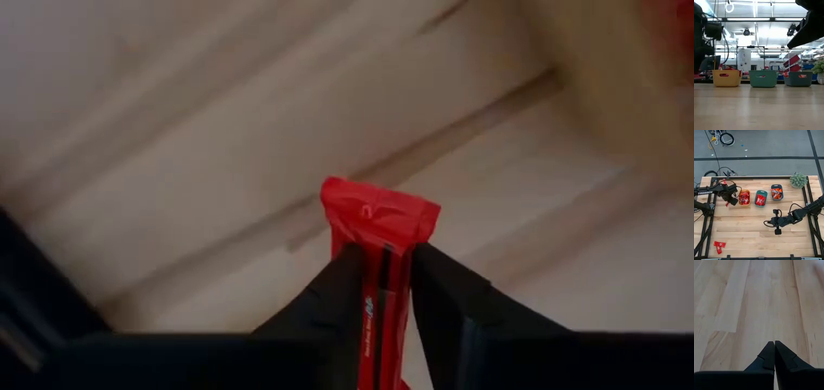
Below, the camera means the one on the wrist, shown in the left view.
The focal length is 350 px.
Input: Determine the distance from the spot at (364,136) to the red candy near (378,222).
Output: 5.2 cm
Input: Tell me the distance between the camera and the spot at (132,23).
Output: 13.2 cm
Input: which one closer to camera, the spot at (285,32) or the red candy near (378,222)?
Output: The red candy near (378,222)
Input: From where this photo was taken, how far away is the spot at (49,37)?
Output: 13.4 cm
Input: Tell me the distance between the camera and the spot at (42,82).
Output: 13.9 cm
